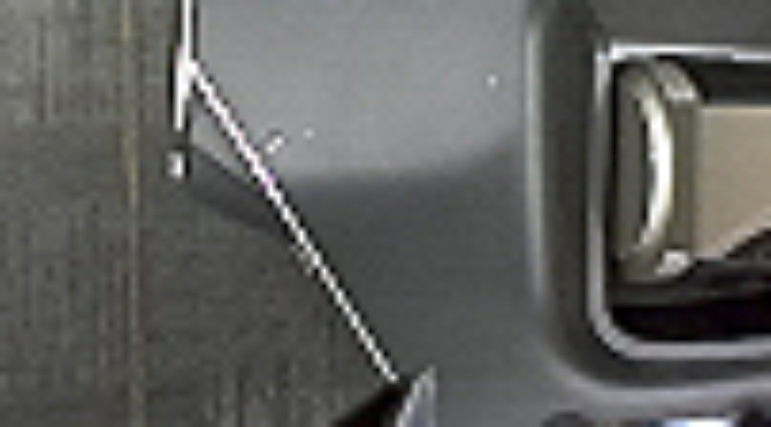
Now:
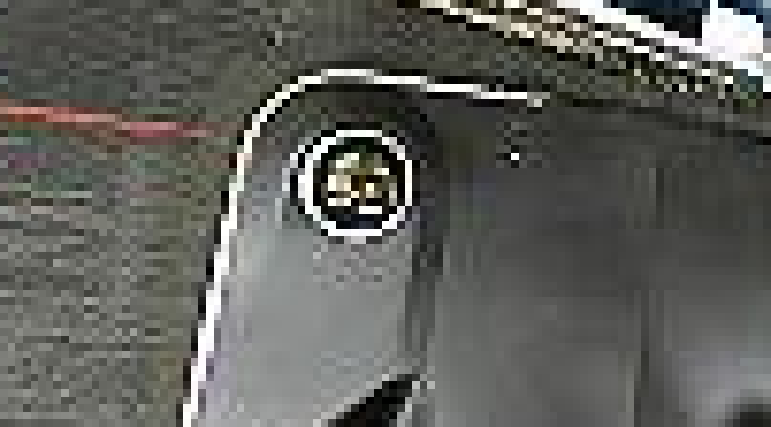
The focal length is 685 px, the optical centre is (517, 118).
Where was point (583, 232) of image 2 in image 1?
out of view
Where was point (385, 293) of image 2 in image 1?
out of view
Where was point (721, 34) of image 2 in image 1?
out of view
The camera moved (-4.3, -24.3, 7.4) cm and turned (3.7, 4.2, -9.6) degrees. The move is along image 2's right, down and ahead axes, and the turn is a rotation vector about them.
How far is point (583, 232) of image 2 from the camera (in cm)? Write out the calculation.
Match in image 1: out of view, so can't triangulate
Estimated depth ~ 37.7 cm
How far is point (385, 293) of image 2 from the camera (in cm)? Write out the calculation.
Match in image 1: out of view, so can't triangulate
Estimated depth ~ 32.8 cm
